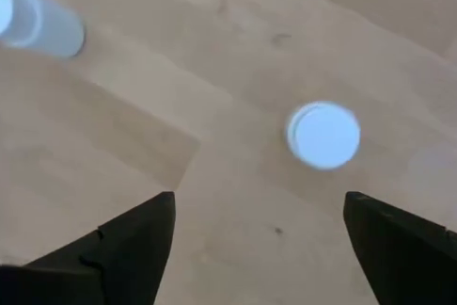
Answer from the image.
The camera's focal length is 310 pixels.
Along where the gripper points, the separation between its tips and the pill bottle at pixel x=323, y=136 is 7.5 cm.
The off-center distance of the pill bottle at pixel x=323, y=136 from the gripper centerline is 4.5 cm right.
